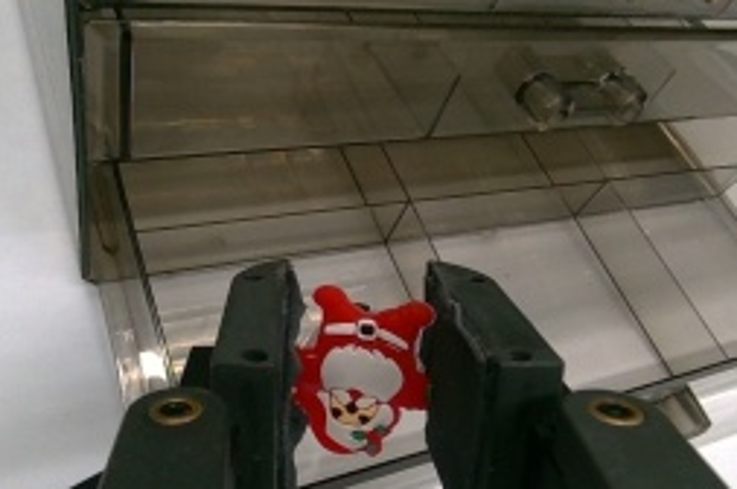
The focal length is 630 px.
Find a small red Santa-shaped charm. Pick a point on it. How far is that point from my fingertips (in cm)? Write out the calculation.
Where the fingertips would meet: pixel (371, 323), depth ≈ 11.2 cm
Small red Santa-shaped charm: pixel (362, 376), depth ≈ 10.1 cm
Ahead = object depth − fingertip depth = 10.1 − 11.2 = -1.1 cm
Right of the fingertips ≈ -0.2 cm
Down from the fingertips ≈ 0.8 cm
Total distance = √(ahead² + right² + down²) = √((-1.1)² + (-0.2)² + 0.8²) = 1.4 cm
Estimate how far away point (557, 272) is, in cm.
19.3
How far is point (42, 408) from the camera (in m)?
0.132
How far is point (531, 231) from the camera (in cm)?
19.9
